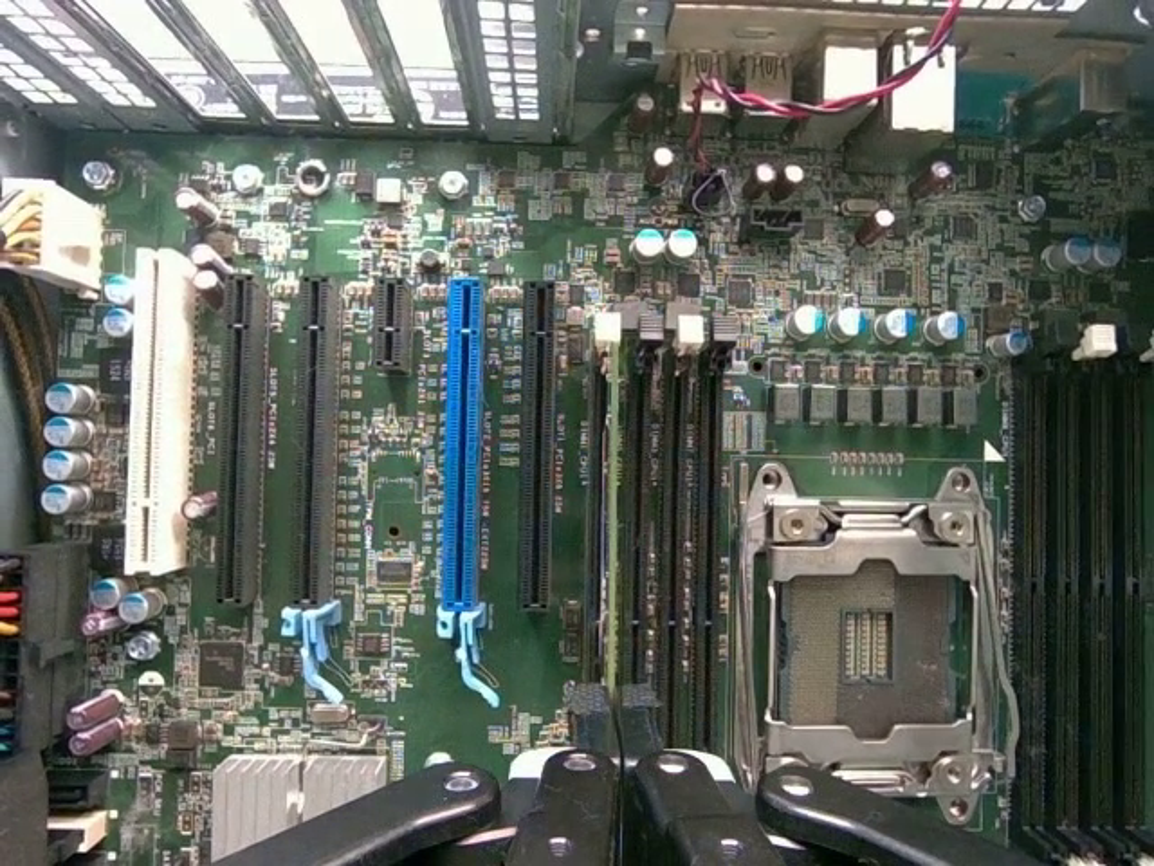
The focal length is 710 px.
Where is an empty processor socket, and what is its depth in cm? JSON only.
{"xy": [866, 632], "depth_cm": 20.4}
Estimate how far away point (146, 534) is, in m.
0.19
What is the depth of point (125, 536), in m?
0.18
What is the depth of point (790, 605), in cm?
20.3
